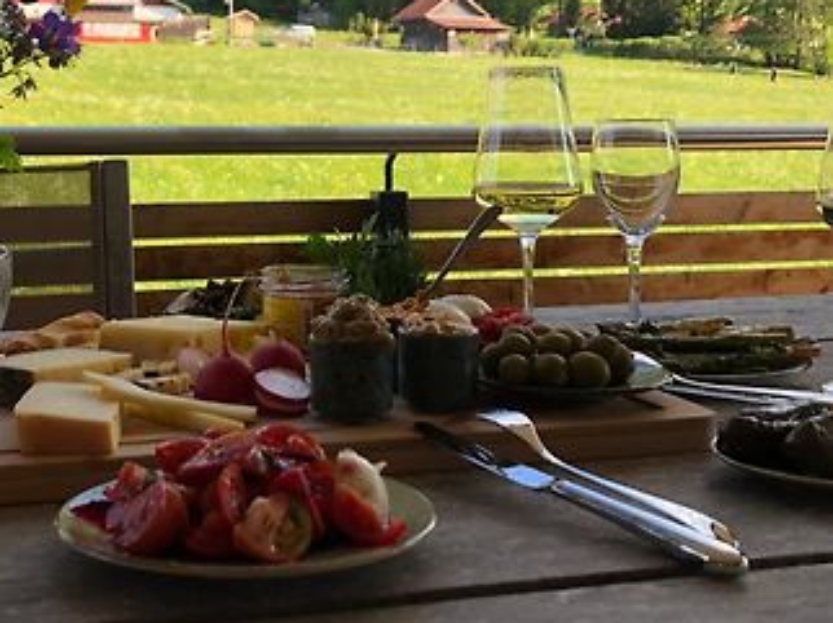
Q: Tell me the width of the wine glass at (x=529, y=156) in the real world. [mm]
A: 76 mm
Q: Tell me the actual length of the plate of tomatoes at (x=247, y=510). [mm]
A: 193 mm
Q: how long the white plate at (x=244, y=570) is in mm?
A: 195 mm
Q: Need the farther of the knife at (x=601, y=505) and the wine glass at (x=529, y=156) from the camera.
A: The wine glass
